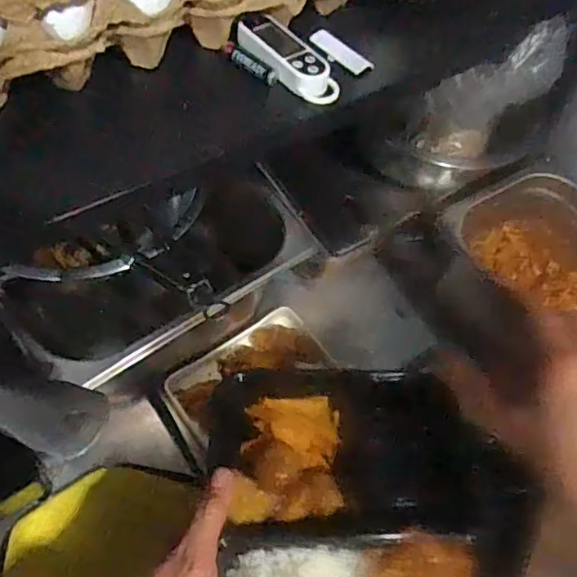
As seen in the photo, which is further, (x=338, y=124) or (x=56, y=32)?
(x=338, y=124)

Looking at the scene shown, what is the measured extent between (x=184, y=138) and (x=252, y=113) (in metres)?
0.07

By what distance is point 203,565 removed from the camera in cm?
33.5

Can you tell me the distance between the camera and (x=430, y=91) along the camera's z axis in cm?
55.4

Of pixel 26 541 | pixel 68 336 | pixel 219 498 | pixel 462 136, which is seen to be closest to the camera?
pixel 219 498

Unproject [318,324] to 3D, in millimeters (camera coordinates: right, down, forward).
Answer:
(36, 44, 697)

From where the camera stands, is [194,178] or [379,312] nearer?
[194,178]

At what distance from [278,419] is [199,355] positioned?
20.5 centimetres

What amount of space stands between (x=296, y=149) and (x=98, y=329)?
1.014 feet

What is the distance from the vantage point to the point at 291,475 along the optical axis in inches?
15.22

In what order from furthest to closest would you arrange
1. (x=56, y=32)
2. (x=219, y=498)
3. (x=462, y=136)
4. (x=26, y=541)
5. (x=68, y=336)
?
(x=68, y=336), (x=462, y=136), (x=26, y=541), (x=219, y=498), (x=56, y=32)

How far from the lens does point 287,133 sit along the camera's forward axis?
0.59 m

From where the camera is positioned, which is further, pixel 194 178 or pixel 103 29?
pixel 194 178

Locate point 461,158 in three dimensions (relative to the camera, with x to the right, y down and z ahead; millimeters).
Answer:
(173, -131, 576)

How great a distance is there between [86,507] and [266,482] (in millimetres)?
227

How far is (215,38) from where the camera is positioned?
36.6cm

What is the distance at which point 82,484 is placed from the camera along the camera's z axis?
53.3 cm

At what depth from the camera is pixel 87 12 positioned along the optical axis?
30.3 centimetres

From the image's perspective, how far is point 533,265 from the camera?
676mm

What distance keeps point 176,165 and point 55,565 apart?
0.39m

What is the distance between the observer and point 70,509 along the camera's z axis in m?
0.52

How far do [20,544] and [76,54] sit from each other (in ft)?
1.36

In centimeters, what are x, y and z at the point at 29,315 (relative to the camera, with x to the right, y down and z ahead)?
(-27.4, 2.9, 60.8)
